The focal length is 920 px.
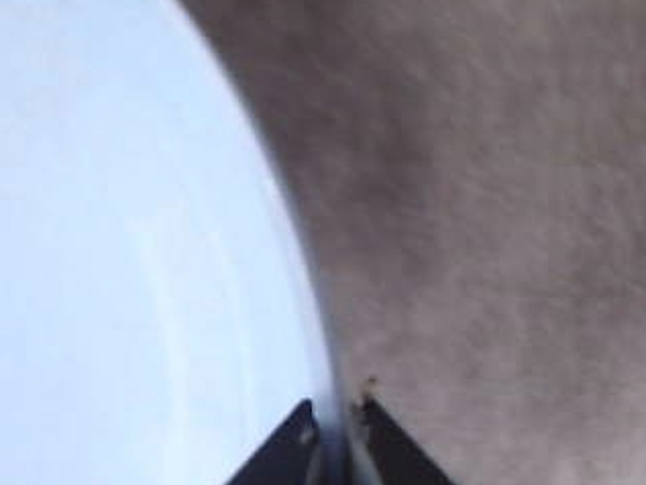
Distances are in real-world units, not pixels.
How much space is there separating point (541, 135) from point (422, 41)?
43mm

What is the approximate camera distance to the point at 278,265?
14.8 cm

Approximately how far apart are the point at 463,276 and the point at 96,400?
0.11 meters

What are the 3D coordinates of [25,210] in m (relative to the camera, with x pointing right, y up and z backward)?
(-0.055, 0.006, -0.171)

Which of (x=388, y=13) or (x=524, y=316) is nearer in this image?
(x=524, y=316)

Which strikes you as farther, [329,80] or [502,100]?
[329,80]

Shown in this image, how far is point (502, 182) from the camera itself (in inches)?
9.30

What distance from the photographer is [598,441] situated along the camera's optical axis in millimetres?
220

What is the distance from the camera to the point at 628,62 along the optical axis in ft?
0.73

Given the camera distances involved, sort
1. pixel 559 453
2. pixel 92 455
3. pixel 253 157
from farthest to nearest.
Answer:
pixel 559 453, pixel 92 455, pixel 253 157

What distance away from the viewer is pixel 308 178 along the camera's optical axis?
0.27 m

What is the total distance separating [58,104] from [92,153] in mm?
11

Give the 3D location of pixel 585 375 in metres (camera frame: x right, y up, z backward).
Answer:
(0.064, -0.032, -0.222)

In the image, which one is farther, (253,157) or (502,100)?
(502,100)

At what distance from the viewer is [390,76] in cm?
25.4

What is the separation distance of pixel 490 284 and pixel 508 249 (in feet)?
0.03

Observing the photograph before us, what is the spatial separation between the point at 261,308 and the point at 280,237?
0.052 ft

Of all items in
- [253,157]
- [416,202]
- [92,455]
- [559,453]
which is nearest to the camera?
[253,157]

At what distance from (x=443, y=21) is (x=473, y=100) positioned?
0.079ft

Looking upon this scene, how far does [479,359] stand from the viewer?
0.23 metres

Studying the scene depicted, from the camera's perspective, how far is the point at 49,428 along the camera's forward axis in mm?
177

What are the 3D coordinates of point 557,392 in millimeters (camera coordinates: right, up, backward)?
(58, -37, -225)

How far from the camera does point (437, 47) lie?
248mm
